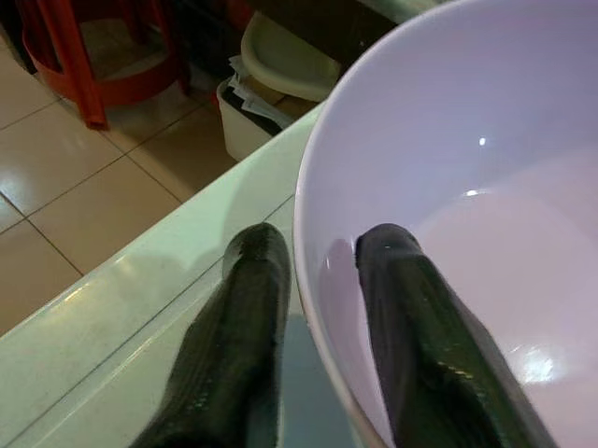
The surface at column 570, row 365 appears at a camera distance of 11 centimetres.
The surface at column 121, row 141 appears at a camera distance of 103 centimetres.
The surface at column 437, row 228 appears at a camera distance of 14 centimetres.
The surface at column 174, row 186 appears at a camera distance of 97 centimetres.
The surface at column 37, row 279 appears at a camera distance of 82 centimetres.
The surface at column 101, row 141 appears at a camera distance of 102 centimetres.
